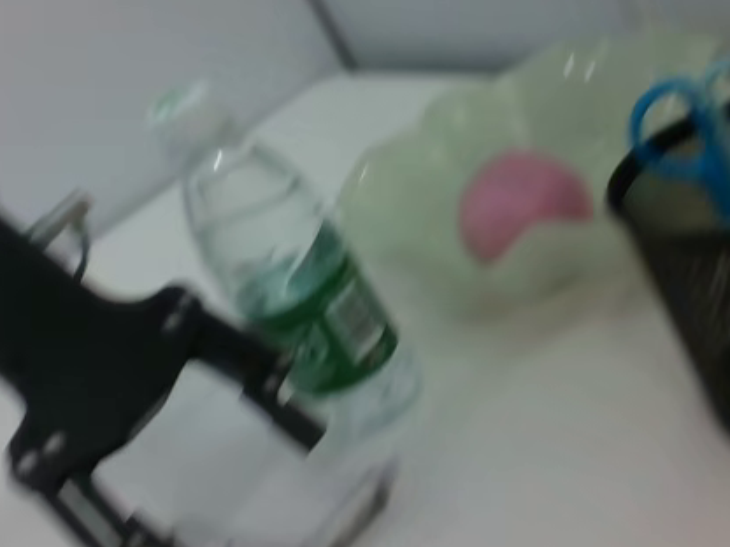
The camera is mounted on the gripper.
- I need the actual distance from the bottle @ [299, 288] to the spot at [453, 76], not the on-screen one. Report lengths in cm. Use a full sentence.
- The spot at [453, 76] lies at a distance from the bottle @ [299, 288] of about 46.0 centimeters.
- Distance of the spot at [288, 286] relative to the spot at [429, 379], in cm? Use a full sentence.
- The segment joining the spot at [429, 379] and the spot at [288, 286] has a length of 9.6 centimeters.
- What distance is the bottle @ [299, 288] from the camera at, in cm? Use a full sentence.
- The bottle @ [299, 288] is at a depth of 44.8 centimeters.
